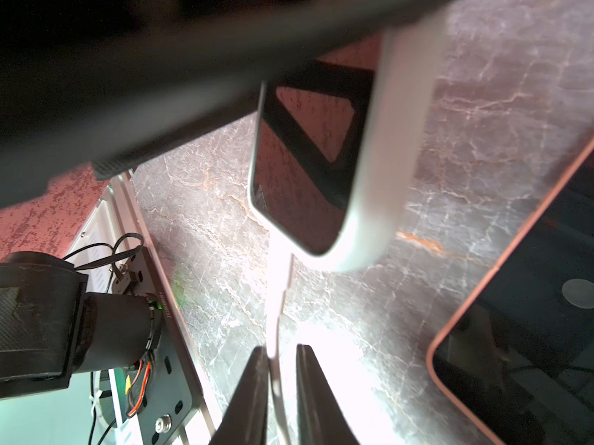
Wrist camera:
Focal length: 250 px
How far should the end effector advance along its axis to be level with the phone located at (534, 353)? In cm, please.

about 1.1 centimeters

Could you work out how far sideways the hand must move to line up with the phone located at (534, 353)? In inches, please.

right: 4.3 inches

